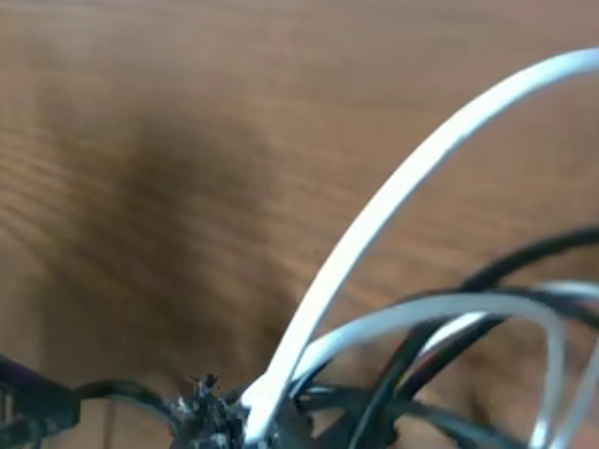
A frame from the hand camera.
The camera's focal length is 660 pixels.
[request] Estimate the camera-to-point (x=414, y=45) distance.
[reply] Looks like 0.328 m.
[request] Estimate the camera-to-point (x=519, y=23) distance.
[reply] Looks like 0.308 m.
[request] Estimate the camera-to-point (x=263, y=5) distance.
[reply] Looks like 0.387 m.
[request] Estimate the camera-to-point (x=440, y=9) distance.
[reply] Looks like 0.330 m.
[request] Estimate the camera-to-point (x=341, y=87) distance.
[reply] Looks like 0.336 m.
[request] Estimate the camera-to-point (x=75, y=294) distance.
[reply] Looks like 0.356 m.
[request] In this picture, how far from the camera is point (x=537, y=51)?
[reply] I'd say 0.299 m.
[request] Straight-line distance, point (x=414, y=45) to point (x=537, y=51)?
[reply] approx 0.057 m
